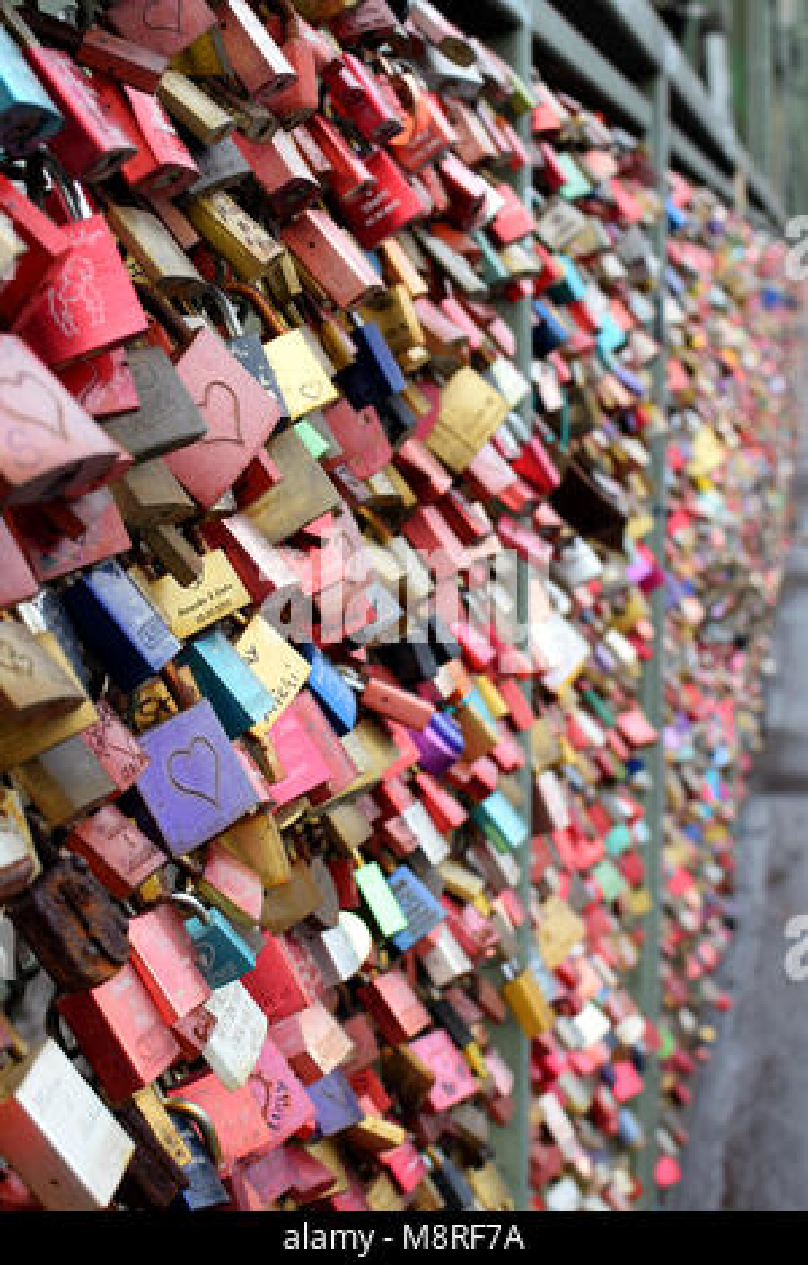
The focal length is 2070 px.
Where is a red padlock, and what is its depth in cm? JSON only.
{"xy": [84, 294], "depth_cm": 62.4}
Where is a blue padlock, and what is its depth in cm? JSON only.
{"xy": [119, 625], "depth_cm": 66.3}
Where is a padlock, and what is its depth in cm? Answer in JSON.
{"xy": [219, 413], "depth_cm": 71.2}
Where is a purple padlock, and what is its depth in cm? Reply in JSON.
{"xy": [192, 779], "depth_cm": 70.0}
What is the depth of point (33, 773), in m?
0.630
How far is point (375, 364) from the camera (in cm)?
85.6
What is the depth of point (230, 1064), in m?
0.728
